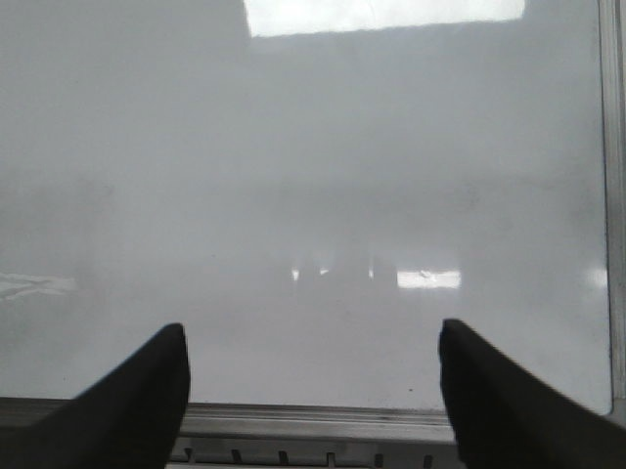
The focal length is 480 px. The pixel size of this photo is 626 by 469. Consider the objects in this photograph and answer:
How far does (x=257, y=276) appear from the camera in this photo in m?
0.300

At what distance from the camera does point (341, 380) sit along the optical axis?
0.963ft

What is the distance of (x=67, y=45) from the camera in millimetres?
313

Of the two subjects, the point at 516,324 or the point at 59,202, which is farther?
the point at 59,202

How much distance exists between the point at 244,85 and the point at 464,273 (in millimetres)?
180

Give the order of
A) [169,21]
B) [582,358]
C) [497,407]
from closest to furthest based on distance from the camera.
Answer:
[497,407], [582,358], [169,21]

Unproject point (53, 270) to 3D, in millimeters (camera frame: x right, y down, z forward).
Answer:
(-169, 30, 311)

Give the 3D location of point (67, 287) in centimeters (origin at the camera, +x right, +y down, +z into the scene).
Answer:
(-15.9, 4.1, 31.0)

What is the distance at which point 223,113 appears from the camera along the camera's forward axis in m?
0.304

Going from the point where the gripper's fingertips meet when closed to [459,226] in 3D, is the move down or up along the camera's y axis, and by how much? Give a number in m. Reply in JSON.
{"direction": "up", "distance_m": 0.031}

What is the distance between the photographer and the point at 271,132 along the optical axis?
0.302 m

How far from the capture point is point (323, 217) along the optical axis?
298 millimetres

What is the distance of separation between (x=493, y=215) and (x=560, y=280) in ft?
0.179

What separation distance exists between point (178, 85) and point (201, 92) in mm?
15

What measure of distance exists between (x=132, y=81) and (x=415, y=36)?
0.181 metres

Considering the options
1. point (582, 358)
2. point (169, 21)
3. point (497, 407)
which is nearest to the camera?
point (497, 407)

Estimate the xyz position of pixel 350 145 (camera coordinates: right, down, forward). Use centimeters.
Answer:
(2.1, -4.9, 29.8)

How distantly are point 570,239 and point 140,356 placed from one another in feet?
0.876

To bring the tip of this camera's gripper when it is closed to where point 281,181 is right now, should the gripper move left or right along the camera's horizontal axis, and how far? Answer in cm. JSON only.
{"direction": "left", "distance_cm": 2.3}

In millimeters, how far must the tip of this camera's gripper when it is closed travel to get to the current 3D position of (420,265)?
186

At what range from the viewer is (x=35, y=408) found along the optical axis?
0.309 meters

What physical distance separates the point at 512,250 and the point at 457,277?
3.6cm

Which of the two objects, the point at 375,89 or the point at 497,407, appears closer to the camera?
the point at 497,407

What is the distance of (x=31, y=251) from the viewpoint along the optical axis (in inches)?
12.30

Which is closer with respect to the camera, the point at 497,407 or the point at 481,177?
the point at 497,407

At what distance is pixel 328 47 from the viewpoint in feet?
0.985

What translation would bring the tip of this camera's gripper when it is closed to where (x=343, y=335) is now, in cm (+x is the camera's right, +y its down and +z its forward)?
(1.6, 3.7, 17.7)
